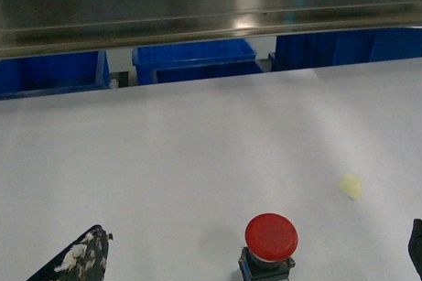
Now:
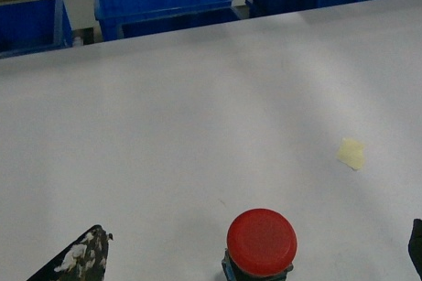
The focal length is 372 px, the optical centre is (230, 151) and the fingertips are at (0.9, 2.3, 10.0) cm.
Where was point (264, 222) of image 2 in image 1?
[274, 222]
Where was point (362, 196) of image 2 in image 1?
[357, 220]
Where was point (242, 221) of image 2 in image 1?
[256, 221]
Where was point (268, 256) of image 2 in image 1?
[275, 246]
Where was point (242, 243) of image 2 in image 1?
[256, 236]
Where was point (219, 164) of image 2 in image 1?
[238, 186]
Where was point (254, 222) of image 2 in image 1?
[266, 221]
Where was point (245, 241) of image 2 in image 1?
[258, 233]
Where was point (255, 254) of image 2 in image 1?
[266, 243]
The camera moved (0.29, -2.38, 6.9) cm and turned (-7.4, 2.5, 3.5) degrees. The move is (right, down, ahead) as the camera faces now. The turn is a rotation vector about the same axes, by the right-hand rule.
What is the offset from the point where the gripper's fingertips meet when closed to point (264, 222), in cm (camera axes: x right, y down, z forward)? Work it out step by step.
Same point in image 1: (274, 222)
Lens distortion: small
With the camera's turn undone = (274, 222) rotated by (7.4, -2.5, -3.5) degrees = (260, 171)
Parallax in y = 171 − 222 = -51 px
Pixels from centre = 171 − 151 = 20 px
Depth = (focal length × move down − pixels from centre × move ahead) / parallax = (372 × (-2.38) − 20 × 6.9) / (-51) = (-885.36 − 138) / (-51) = -1023.36 / (-51) = 20.1 cm
Right of the camera = (x − centre x) × depth / focal length = (264 − 230) × 20.1 / 372 = 1.8 cm
Down from the camera = (y − centre y) × depth / focal length = (222 − 151) × 20.1 / 372 = 3.8 cm
From the fingertips = (right, down, depth) − fingertips = (1.8, 3.8, 20.1) − (0.9, 2.3, 10.0) = (0.9, 1.5, 10.1) cm
Between the fingers? no
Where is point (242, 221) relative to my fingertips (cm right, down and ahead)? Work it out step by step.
Same point in image 1: (256, 221)
Lens distortion: small
With the camera's turn undone = (256, 221) rotated by (7.4, -2.5, -3.5) degrees = (242, 171)
Parallax in y = 171 − 221 = -50 px
Pixels from centre = 171 − 151 = 20 px
Depth = (focal length × move down − pixels from centre × move ahead) / parallax = (372 × (-2.38) − 20 × 6.9) / (-50) = (-885.36 − 138) / (-50) = -1023.36 / (-50) = 20.5 cm
Right of the camera = (x − centre x) × depth / focal length = (242 − 230) × 20.5 / 372 = 0.7 cm
Down from the camera = (y − centre y) × depth / focal length = (221 − 151) × 20.5 / 372 = 3.9 cm
From the fingertips = (right, down, depth) − fingertips = (0.7, 3.9, 20.5) − (0.9, 2.3, 10.0) = (-0.2, 1.6, 10.5) cm
Between the fingers? no
